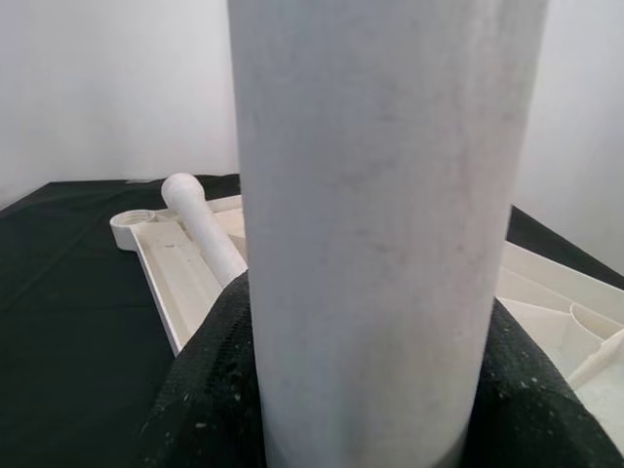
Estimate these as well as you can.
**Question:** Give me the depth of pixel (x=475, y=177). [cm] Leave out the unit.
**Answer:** 5.9

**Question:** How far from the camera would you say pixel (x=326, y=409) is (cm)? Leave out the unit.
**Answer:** 5.7

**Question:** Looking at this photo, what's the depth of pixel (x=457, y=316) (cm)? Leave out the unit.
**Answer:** 5.6

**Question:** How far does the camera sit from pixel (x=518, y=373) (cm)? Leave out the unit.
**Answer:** 5.8

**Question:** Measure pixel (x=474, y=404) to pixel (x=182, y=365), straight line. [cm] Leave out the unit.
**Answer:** 4.6

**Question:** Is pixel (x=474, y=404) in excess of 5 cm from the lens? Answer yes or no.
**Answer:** Yes

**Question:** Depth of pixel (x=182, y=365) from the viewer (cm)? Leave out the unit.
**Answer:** 6.1

